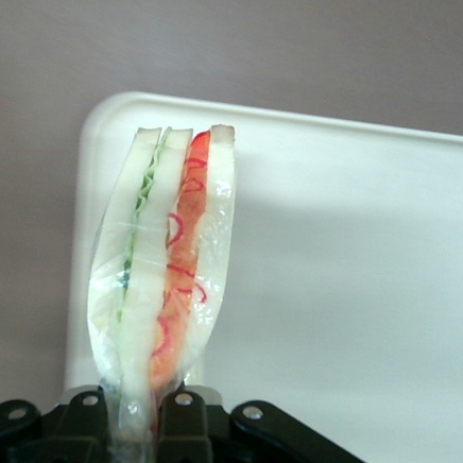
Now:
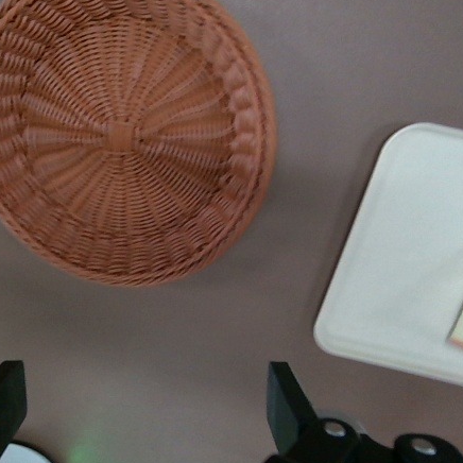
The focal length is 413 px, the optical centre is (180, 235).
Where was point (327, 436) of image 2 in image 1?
on the gripper
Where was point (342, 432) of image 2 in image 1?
on the gripper
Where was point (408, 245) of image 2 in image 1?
hidden
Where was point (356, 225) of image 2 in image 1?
[90, 263]
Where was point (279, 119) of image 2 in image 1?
out of view
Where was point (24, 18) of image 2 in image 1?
out of view
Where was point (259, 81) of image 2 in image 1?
out of view
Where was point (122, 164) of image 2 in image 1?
out of view
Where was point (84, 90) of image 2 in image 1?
out of view
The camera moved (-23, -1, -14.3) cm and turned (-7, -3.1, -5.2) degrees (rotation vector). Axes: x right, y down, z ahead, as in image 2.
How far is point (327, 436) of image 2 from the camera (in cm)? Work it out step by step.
In image 1: it moves with the camera, so can't triangulate
Estimated depth ≈ 10.1 cm
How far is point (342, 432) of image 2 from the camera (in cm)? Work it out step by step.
In image 1: it moves with the camera, so can't triangulate
Estimated depth ≈ 10.1 cm
